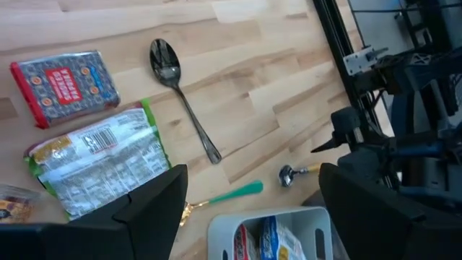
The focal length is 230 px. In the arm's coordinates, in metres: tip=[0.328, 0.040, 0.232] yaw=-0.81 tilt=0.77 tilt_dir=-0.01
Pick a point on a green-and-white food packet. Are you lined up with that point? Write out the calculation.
Green-and-white food packet: at (97, 162)
Going straight down, the gripper lands at: (145, 173)
Gap right in the picture: about -0.052 m
Gap up in the picture: about 0.011 m
Picture right, in the arm's axes = (cos(yaw), sin(yaw)) = (cos(-0.81), sin(-0.81)) = (0.689, -0.724)
Picture up, in the arm's axes = (-sin(yaw), cos(yaw)) = (0.724, 0.689)
Move = gap right * picture right + gap up * picture up = -0.052 * (0.689, -0.724) + 0.011 * (0.724, 0.689) = (-0.028, 0.045) m
Goal = tip + move = (0.328, 0.040) + (-0.028, 0.045) = (0.300, 0.085) m
Distance to move = sqrt((-0.028)^2 + 0.045^2) = 0.053 m
Lined up (within 0.02 m)? 0.053 >= 0.02, so no
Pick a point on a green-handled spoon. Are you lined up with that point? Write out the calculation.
Green-handled spoon: at (234, 194)
Going straight down, the gripper lands at: (145, 173)
Gap right in the picture: about 0.152 m
Gap up in the picture: about -0.034 m
Picture right, in the arm's axes = (cos(yaw), sin(yaw)) = (cos(-0.81), sin(-0.81)) = (0.689, -0.724)
Picture up, in the arm's axes = (-sin(yaw), cos(yaw)) = (0.724, 0.689)
Move = gap right * picture right + gap up * picture up = 0.152 * (0.689, -0.724) + (-0.034) * (0.724, 0.689) = (0.080, -0.133) m
Goal = tip + move = (0.328, 0.040) + (0.080, -0.133) = (0.408, -0.093) m
Distance to move = sqrt(0.080^2 + (-0.133)^2) = 0.155 m
Lined up (within 0.02 m)? 0.155 >= 0.02, so no
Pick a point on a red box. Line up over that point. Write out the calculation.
Red box: at (64, 86)
Going straight down, the gripper lands at: (145, 173)
Gap right in the picture: about -0.090 m
Gap up in the picture: about 0.090 m
Picture right, in the arm's axes = (cos(yaw), sin(yaw)) = (cos(-0.81), sin(-0.81)) = (0.689, -0.724)
Picture up, in the arm's axes = (-sin(yaw), cos(yaw)) = (0.724, 0.689)
Move = gap right * picture right + gap up * picture up = -0.090 * (0.689, -0.724) + 0.090 * (0.724, 0.689) = (0.003, 0.127) m
Goal = tip + move = (0.328, 0.040) + (0.003, 0.127) = (0.331, 0.167) m
Distance to move = sqrt(0.003^2 + 0.127^2) = 0.127 m
Lined up before the move (within 0.02 m)? 0.127 >= 0.02, so no
